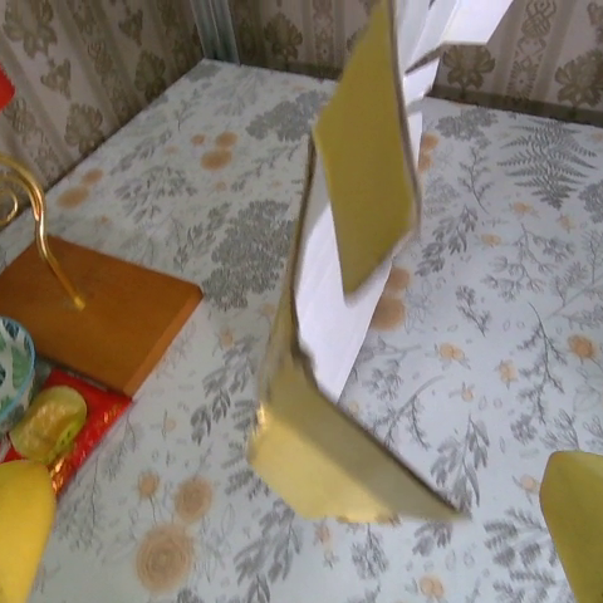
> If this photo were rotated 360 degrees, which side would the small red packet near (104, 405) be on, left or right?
left
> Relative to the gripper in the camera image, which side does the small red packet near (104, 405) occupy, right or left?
left
